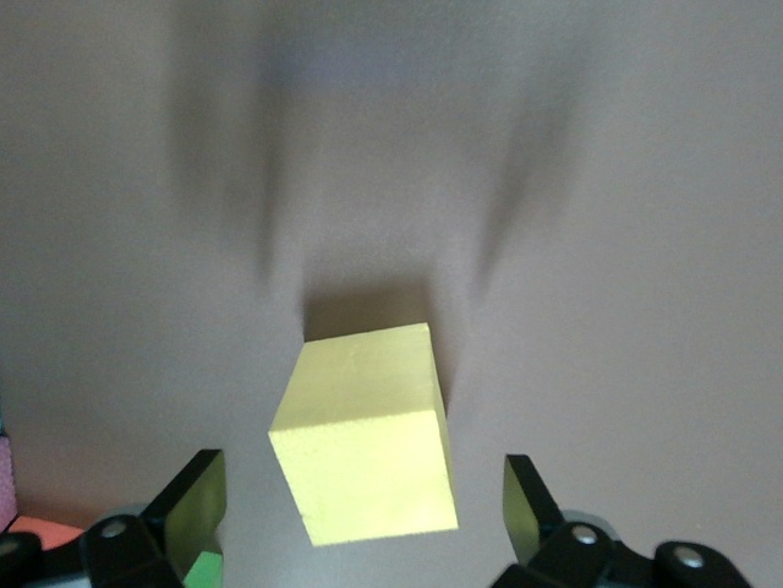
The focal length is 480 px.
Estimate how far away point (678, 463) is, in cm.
25.2
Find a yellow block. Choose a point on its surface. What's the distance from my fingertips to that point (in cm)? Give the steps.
Where the fingertips would meet: pixel (365, 478), depth ≈ 16.4 cm
Yellow block: pixel (357, 434), depth ≈ 16.0 cm
Forward = object depth − fingertip depth = 16.0 − 16.4 = -0.4 cm
Right of the fingertips ≈ -0.2 cm
Down from the fingertips ≈ -1.7 cm
Total distance = √(forward² + right² + down²) = √((-0.4)² + (-0.2)² + (-1.7)²) = 1.8 cm
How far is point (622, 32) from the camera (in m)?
0.168
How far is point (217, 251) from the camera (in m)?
0.205
